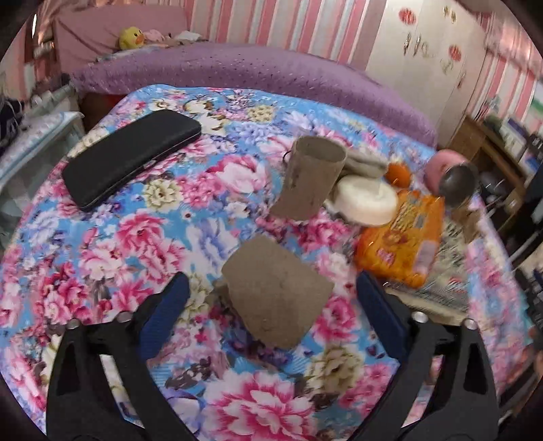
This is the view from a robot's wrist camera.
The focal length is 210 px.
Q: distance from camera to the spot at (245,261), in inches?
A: 4.1 inches
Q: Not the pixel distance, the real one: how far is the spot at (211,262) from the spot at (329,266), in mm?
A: 80 millimetres
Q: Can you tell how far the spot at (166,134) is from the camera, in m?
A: 0.182 metres
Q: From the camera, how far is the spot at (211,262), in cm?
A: 12.7 centimetres
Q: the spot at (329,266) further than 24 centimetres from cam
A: no
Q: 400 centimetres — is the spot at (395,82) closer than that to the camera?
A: yes
